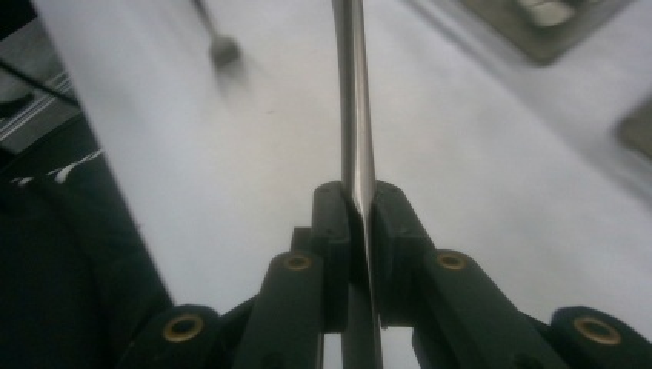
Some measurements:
<question>I'm trying to tell which is farther from the camera, the spot at pixel (394, 156) or the spot at pixel (363, 323). Use a full sentence.</question>
<answer>Looking at the spot at pixel (394, 156) and the spot at pixel (363, 323), the one further back is the spot at pixel (394, 156).</answer>
<question>Which one's further back, the spot at pixel (640, 109) or the spot at pixel (172, 26)? Use a full sentence.</question>
<answer>Out of the spot at pixel (640, 109) and the spot at pixel (172, 26), the one further from the camera is the spot at pixel (172, 26).</answer>
<question>How far is the spot at pixel (446, 199) from me, looking through this camera in millimetres? Roughly is fine. Use a full sentence.</question>
<answer>The camera is separated from the spot at pixel (446, 199) by 191 mm.</answer>
<question>Quick check: how far is the spot at pixel (394, 156) from the spot at pixel (640, 109) in millimetres? Roughly is fine. Use a full sentence.</question>
<answer>A string stretched from the spot at pixel (394, 156) to the spot at pixel (640, 109) would measure 135 mm.</answer>
<question>Estimate the camera's range to the spot at pixel (626, 156). (in millimetres) Roughly is fine. Use a full sentence.</question>
<answer>As far as I can tell, the spot at pixel (626, 156) is 179 mm from the camera.</answer>
<question>quick q: the spot at pixel (268, 229) under 100 mm from the cam?</question>
<answer>No</answer>
<question>Please estimate how far the spot at pixel (626, 156) lies from the spot at pixel (172, 26). (in millimetres) Roughly is fine. Use a full sentence.</question>
<answer>The distance of the spot at pixel (626, 156) from the spot at pixel (172, 26) is about 319 mm.</answer>
